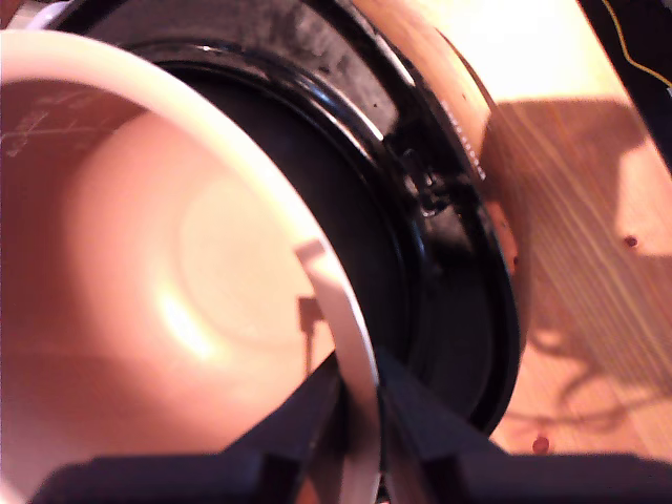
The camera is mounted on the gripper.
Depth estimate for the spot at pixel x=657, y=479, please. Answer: 0.052m
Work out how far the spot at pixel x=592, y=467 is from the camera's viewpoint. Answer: 0.055m
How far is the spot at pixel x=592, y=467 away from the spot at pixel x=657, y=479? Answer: 0.007m
